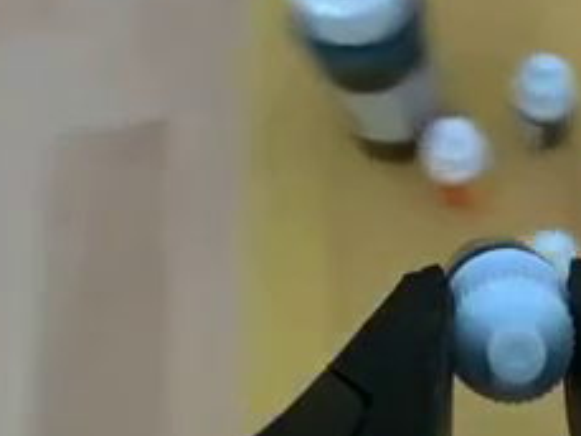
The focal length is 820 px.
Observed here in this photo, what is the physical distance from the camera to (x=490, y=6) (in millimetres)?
290

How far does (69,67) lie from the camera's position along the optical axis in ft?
1.083

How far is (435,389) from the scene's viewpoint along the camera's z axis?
72 millimetres

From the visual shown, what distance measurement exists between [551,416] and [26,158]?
0.210 m

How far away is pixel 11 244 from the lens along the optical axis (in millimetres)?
314

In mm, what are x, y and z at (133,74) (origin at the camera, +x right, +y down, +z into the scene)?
(-58, -55, 321)

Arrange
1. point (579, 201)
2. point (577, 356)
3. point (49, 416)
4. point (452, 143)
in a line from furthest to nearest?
1. point (49, 416)
2. point (579, 201)
3. point (452, 143)
4. point (577, 356)

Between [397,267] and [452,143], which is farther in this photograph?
[397,267]

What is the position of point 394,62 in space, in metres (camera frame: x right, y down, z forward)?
(0.028, -0.041, 0.213)

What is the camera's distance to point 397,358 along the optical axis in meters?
0.078

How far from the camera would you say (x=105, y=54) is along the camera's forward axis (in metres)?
0.328

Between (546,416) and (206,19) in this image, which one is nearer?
(546,416)

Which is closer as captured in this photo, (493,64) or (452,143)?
(452,143)

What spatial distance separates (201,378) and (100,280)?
0.052 meters

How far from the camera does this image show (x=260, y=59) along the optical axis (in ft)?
1.012

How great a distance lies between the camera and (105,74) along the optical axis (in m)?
0.325

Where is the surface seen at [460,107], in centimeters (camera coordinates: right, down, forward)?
(6.0, -3.9, 28.2)

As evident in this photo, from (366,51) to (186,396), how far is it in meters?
0.134

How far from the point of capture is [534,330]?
8.9 cm

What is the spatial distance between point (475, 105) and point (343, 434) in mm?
231

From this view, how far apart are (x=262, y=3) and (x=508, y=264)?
23.8 centimetres

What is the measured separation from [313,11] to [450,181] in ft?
0.241

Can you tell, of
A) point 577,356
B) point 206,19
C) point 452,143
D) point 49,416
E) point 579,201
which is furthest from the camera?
point 206,19
